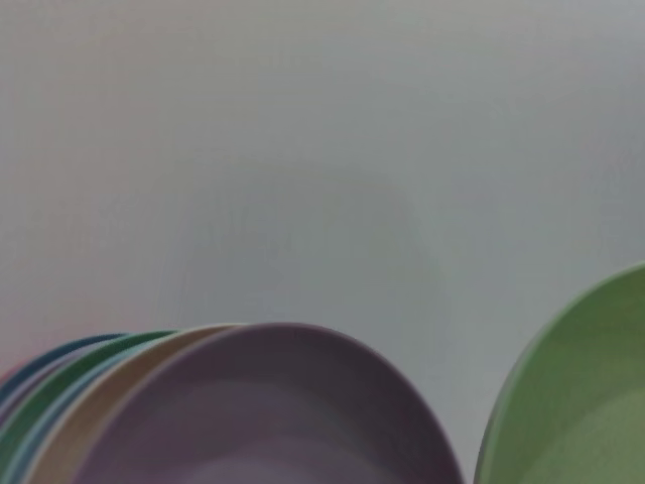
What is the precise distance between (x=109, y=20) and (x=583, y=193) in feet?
1.358

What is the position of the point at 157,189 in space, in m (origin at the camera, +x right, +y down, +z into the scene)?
(-0.114, -0.040, 0.443)

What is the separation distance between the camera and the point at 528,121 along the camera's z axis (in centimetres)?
54.4

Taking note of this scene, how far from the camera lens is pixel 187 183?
45.0 cm

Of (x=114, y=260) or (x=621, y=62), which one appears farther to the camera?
(x=621, y=62)

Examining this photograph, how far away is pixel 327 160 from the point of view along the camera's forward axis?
0.485m

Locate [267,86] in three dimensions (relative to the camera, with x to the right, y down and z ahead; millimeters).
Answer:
(-38, -123, 479)

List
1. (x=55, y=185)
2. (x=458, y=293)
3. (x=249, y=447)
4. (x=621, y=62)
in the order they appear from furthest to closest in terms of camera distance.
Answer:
(x=621, y=62) > (x=458, y=293) > (x=55, y=185) > (x=249, y=447)

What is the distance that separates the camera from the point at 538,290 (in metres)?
0.520

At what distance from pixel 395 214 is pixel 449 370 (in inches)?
5.17

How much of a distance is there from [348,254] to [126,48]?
222 mm

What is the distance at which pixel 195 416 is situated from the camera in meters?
0.242

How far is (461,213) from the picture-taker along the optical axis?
1.679 ft

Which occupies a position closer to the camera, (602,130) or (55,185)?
(55,185)

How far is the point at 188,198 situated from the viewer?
1.471 ft

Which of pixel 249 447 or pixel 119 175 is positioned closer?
pixel 249 447

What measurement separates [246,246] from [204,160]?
0.071 metres

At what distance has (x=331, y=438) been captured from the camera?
0.282 metres

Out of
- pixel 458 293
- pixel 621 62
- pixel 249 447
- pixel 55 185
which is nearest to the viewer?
pixel 249 447

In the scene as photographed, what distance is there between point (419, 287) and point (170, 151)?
0.219m

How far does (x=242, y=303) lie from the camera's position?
0.448m

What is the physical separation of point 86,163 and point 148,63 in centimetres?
8.8

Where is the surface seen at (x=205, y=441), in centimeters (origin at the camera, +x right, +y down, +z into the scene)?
(-4.4, 7.8, 24.6)
